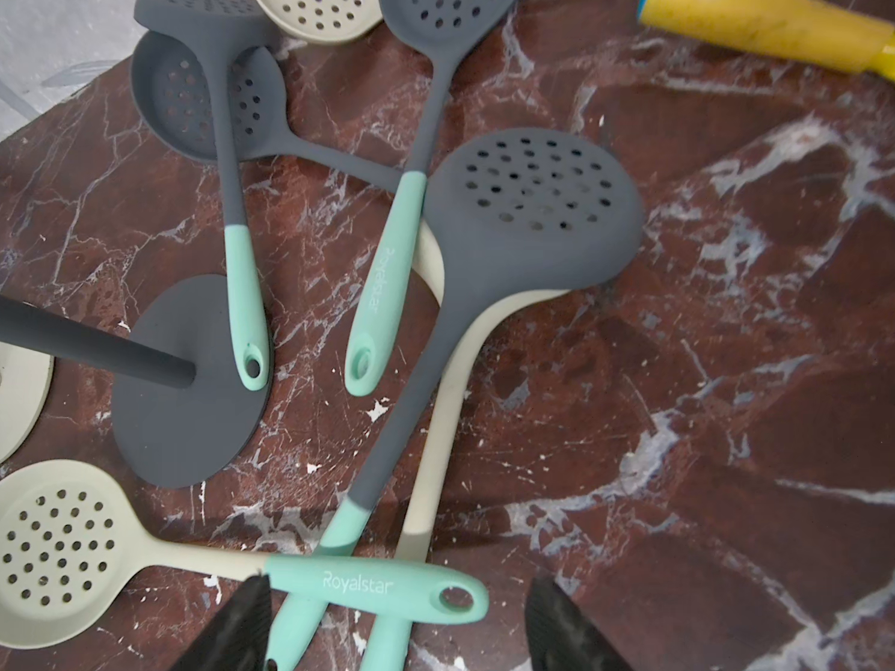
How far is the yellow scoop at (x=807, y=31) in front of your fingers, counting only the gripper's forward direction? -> about 0.166 m
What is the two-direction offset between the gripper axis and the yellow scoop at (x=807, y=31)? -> right 0.185 m, then up 0.131 m
